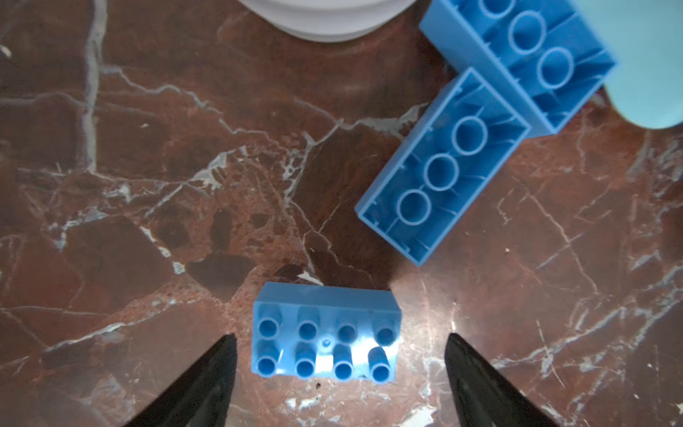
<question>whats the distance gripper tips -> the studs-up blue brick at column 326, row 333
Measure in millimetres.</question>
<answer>9mm</answer>
